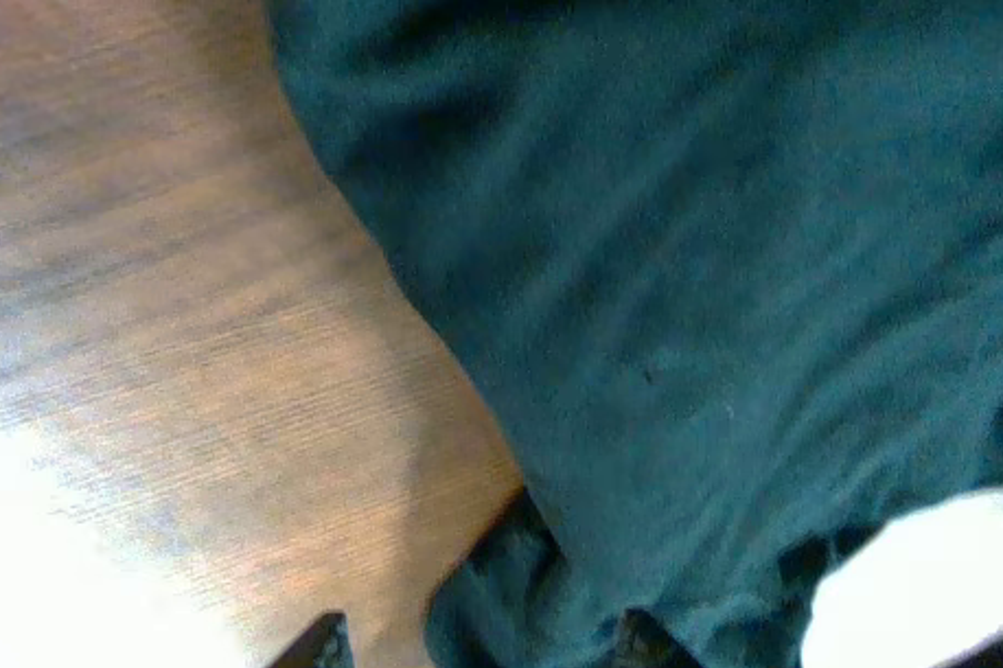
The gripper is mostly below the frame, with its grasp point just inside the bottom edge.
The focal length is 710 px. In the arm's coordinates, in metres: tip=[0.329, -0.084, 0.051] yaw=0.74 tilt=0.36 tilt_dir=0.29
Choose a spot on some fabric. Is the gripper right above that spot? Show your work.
Fabric: at (782, 231)
Going straight down, the gripper lands at: (387, 392)
Offset right in the image ≈ 0.082 m
Offset up in the image ≈ 0.028 m
Image right, in the arm's axes = (cos(yaw), sin(yaw)) = (cos(0.74), sin(0.74)) = (0.738, 0.674)
Image up, in the arm's axes = (-sin(yaw), cos(yaw)) = (-0.674, 0.738)
Move = offset right · image right + offset up · image up = 0.082 · (0.738, 0.674) + 0.028 · (-0.674, 0.738) = (0.042, 0.076) m
Target = tip + move = (0.329, -0.084) + (0.042, 0.076) = (0.371, -0.008) m
Length of the move = √(0.042² + 0.076²) = 0.087 m
Lined up (within 0.02 m)? 0.087 ≥ 0.02, so no
